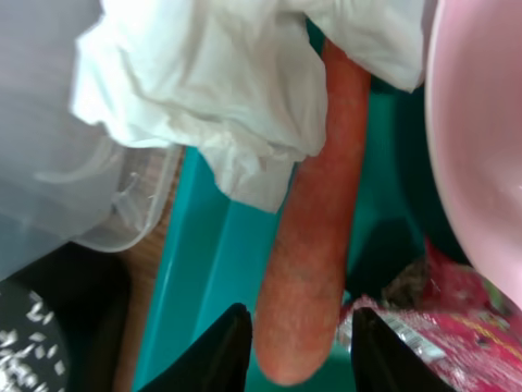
Q1. The carrot seen at <299, 298> stays where it is. Does the white napkin seen at <200, 75> need to be moved left or right to reach it?
A1. right

Q2. As seen in the frame, should the carrot seen at <299, 298> be carried up or down to reach the white napkin seen at <200, 75>?
A2. up

Q3. fingertips past the carrot seen at <299, 298> after moving the gripper 3 cm forward? (Y/N)
A3. Y

